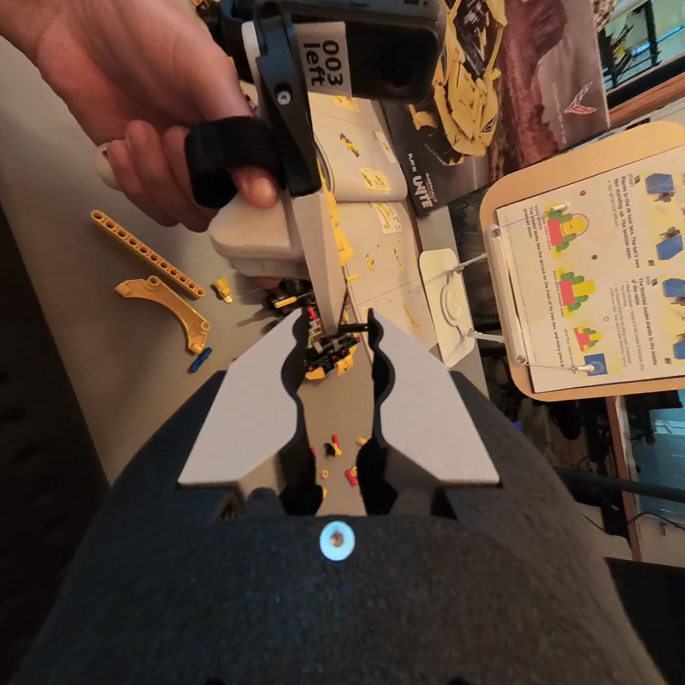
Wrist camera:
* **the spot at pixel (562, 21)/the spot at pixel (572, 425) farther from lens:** The spot at pixel (572, 425)
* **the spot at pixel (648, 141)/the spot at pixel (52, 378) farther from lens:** The spot at pixel (648, 141)
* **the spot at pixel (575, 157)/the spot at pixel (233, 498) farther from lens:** The spot at pixel (575, 157)
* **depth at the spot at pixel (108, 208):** 0.212 meters
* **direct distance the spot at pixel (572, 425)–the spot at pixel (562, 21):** 2.376 meters
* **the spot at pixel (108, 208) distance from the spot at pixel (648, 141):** 0.585 meters
